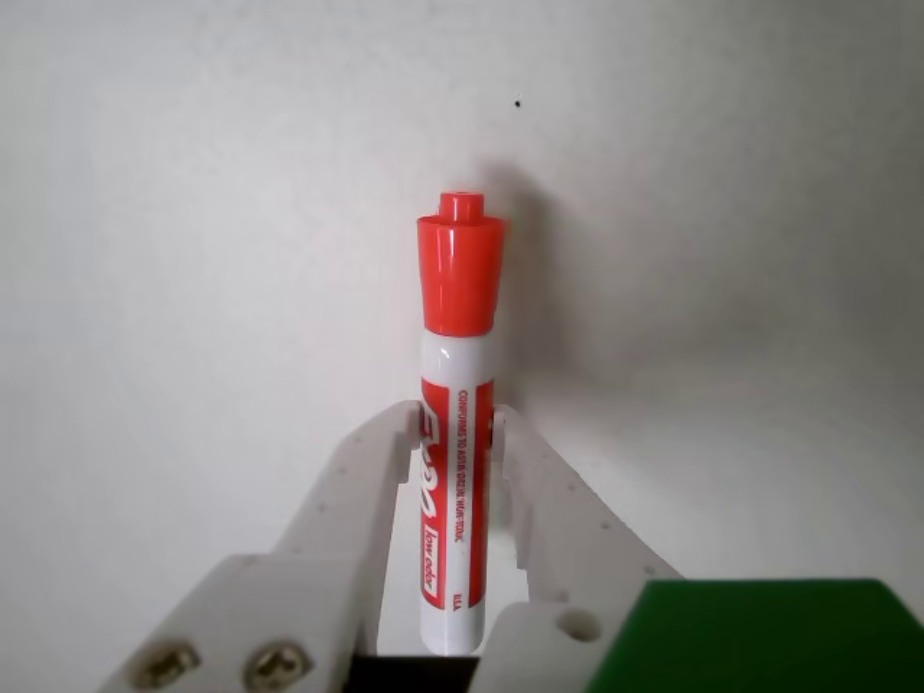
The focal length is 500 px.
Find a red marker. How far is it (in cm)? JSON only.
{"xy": [459, 241], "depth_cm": 12.0}
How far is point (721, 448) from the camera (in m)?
0.160
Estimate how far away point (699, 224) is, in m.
0.129
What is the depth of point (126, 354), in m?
0.159
